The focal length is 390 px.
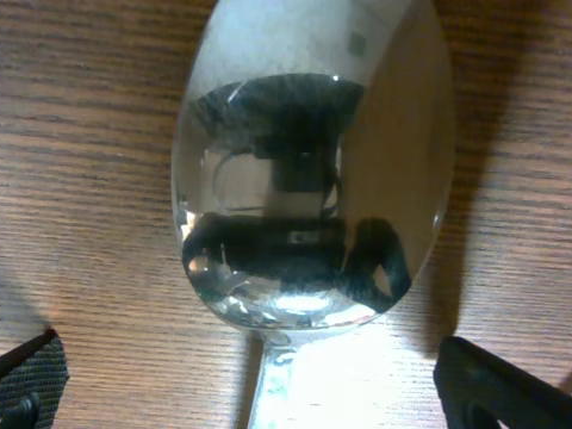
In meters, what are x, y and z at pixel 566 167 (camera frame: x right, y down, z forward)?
(0.052, -0.009, 0.077)

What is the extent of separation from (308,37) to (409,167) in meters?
0.026

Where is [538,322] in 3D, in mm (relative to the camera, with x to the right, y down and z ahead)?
(61, 26, 100)

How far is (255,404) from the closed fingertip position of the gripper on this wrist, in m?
0.019

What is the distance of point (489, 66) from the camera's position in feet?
0.213

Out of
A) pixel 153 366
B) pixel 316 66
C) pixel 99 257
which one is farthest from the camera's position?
pixel 153 366

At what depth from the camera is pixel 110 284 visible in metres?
0.081

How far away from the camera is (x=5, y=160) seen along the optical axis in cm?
6.4

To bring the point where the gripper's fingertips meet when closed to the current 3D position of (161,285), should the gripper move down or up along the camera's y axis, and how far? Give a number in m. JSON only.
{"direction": "up", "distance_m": 0.019}

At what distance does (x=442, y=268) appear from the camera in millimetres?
88

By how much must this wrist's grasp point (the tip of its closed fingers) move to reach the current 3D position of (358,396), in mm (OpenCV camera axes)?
(30, 17, 17)

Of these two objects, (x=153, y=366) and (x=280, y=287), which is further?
(x=153, y=366)

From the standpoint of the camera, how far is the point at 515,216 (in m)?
0.082

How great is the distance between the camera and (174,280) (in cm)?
8.3

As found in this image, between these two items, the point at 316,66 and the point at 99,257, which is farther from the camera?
the point at 99,257

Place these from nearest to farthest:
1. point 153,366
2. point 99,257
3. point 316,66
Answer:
point 316,66 < point 99,257 < point 153,366

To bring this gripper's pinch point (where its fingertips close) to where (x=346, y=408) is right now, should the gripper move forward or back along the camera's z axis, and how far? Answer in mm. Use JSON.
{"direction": "forward", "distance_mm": 20}

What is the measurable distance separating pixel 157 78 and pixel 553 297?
9.9cm

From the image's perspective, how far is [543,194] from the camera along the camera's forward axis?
0.080 metres

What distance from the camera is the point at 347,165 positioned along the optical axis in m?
0.060

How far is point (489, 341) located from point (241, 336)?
0.063m

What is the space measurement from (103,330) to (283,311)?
5.1cm

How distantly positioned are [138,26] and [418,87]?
0.142 feet

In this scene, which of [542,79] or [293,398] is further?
[293,398]

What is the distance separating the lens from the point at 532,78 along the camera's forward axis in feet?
0.219

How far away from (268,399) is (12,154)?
8.2cm

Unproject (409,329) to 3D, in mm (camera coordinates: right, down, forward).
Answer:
(30, 28, 98)
